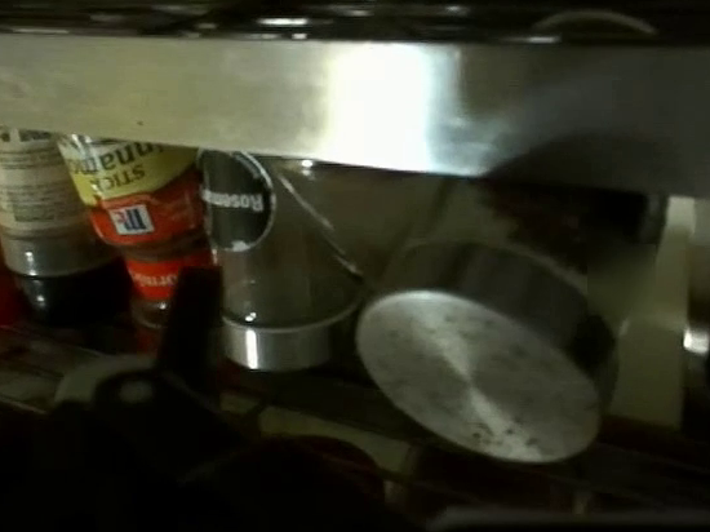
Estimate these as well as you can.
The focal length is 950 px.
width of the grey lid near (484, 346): 4.6 centimeters
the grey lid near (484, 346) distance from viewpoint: 16.9 centimeters
